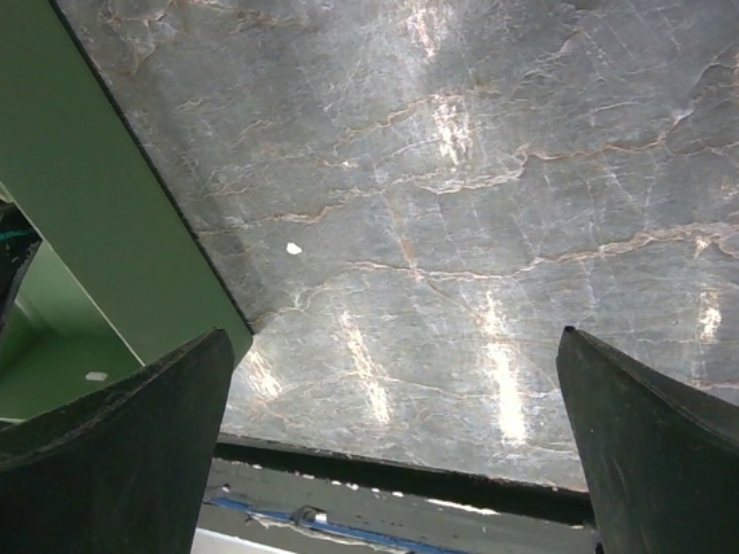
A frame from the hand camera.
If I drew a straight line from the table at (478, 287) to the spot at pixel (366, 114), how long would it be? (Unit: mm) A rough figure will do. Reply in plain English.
About 80 mm, straight-line.
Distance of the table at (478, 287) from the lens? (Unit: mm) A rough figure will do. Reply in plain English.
Approximately 228 mm.
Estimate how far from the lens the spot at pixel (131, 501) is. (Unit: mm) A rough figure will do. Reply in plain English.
Somewhere near 93 mm.
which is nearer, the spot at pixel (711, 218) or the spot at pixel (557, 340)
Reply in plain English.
The spot at pixel (711, 218) is closer.
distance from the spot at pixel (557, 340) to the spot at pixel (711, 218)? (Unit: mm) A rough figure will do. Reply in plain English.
That's roughly 77 mm.
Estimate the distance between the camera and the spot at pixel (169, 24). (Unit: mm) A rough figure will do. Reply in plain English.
Looks like 206 mm.
